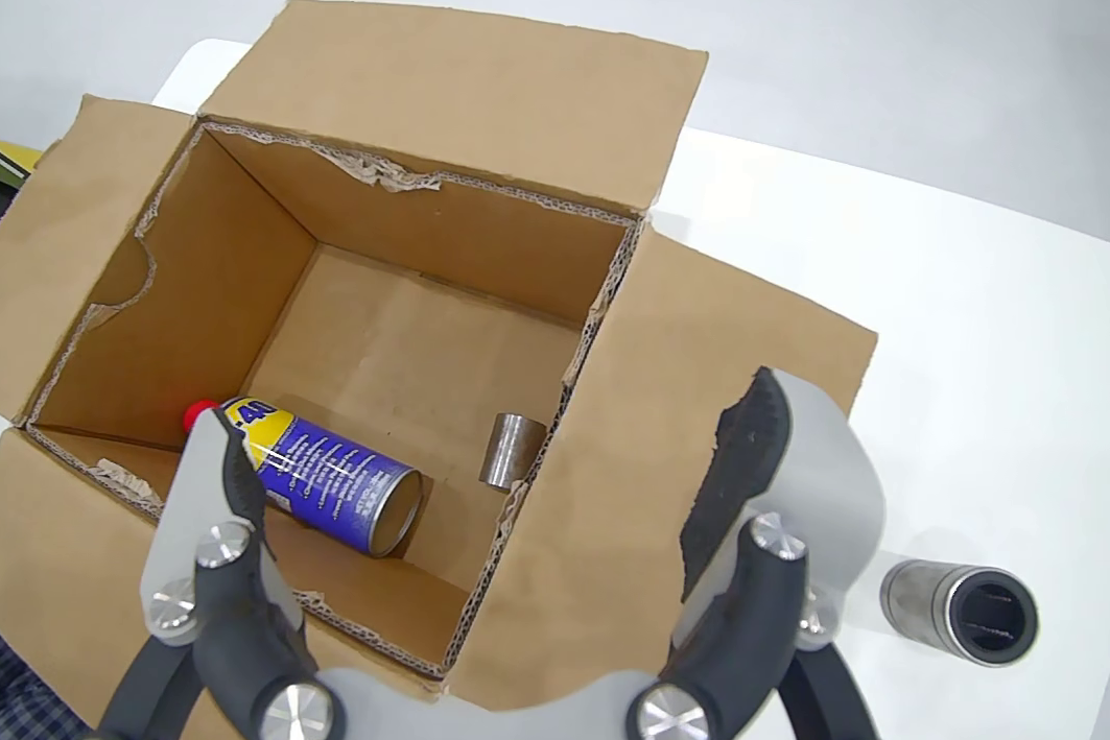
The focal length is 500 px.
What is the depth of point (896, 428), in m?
0.333
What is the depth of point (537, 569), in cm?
21.2
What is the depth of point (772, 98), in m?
1.122
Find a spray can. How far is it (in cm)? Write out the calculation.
Pixel: (332, 482)
Opposite edges: (293, 516), (331, 432)
Apparent span = √((331 − 293)² + (516 − 432)²) = 92 px
Real span ≈ 6.1 cm
Depth = focal length × real span / apparent span = 500 × 6.1 / 92 = 33.2 cm
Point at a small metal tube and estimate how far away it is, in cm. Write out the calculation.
Pixel: (518, 436)
Opposite edges: (496, 489), (525, 416)
Apparent span = √((525 − 496)² + (489 − 416)²) = 79 px
Real span ≈ 5.4 cm
Depth = focal length × real span / apparent span = 500 × 5.4 / 79 = 34.2 cm
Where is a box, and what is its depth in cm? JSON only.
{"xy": [397, 234], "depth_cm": 37.1}
